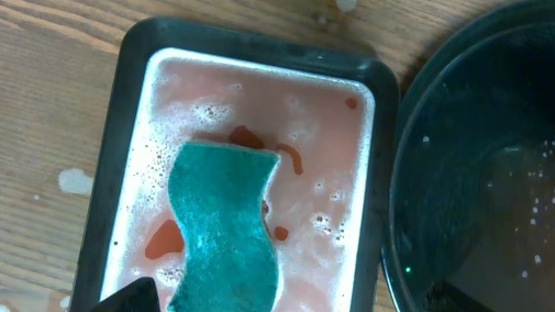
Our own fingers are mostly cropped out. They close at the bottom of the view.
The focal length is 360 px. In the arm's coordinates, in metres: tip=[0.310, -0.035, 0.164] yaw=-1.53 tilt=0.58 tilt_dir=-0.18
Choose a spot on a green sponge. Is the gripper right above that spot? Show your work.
Green sponge: at (220, 175)
Going straight down, the gripper lands at: (260, 245)
Error right in the picture ≈ -0.027 m
Error up in the picture ≈ 0.046 m
Picture right, in the arm's axes = (cos(yaw), sin(yaw)) = (cos(-1.53), sin(-1.53)) = (0.041, -0.999)
Picture up, in the arm's axes = (-sin(yaw), cos(yaw)) = (0.999, 0.041)
Move = error right × picture right + error up × picture up = -0.027 × (0.041, -0.999) + 0.046 × (0.999, 0.041) = (0.045, 0.029) m
New position = tip + move = (0.310, -0.035) + (0.045, 0.029) = (0.355, -0.006) m
Length of the move = √(0.045² + 0.029²) = 0.054 m
Lined up (within 0.02 m)? 0.054 ≥ 0.02, so no
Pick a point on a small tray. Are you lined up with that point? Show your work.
Small tray: at (184, 52)
Going straight down, the gripper lands at: (260, 245)
Error right in the picture ≈ -0.057 m
Error up in the picture ≈ 0.137 m
Picture right, in the arm's axes = (cos(yaw), sin(yaw)) = (cos(-1.53), sin(-1.53)) = (0.041, -0.999)
Picture up, in the arm's axes = (-sin(yaw), cos(yaw)) = (0.999, 0.041)
Move = error right × picture right + error up × picture up = -0.057 × (0.041, -0.999) + 0.137 × (0.999, 0.041) = (0.135, 0.063) m
New position = tip + move = (0.310, -0.035) + (0.135, 0.063) = (0.445, 0.028) m
Length of the move = √(0.135² + 0.063²) = 0.149 m
Lined up (within 0.02 m)? 0.149 ≥ 0.02, so no
